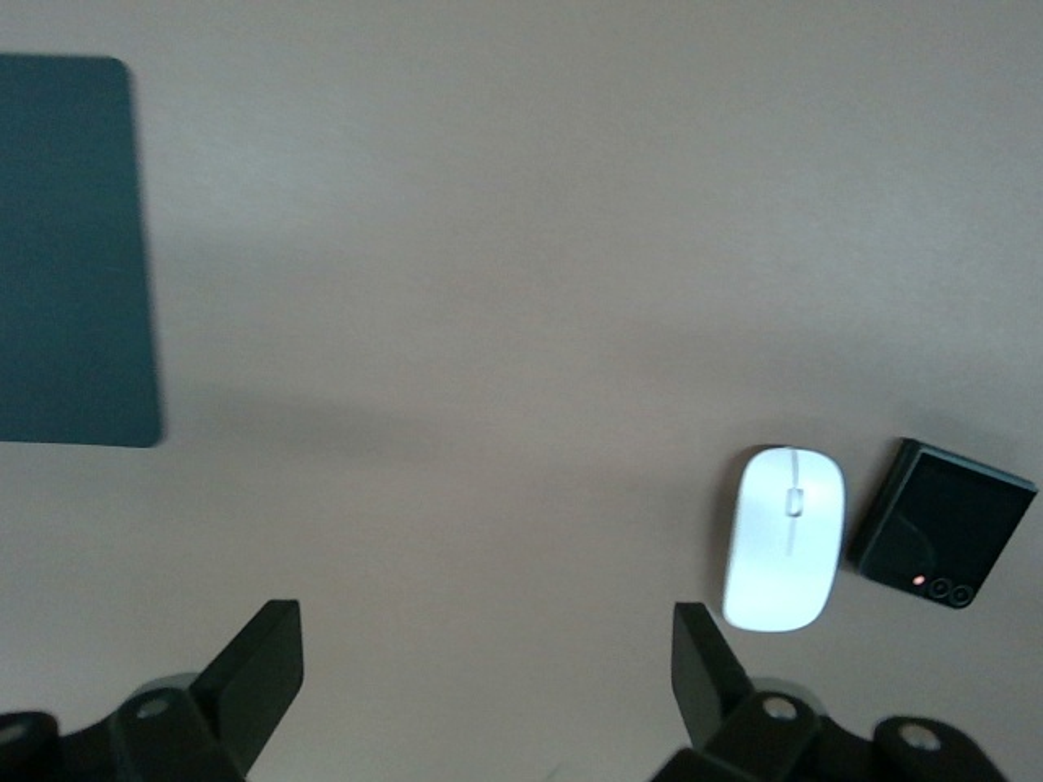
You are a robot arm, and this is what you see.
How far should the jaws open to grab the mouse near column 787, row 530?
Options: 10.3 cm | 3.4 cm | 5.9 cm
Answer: 5.9 cm
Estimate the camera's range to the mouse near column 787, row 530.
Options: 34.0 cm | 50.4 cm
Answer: 34.0 cm
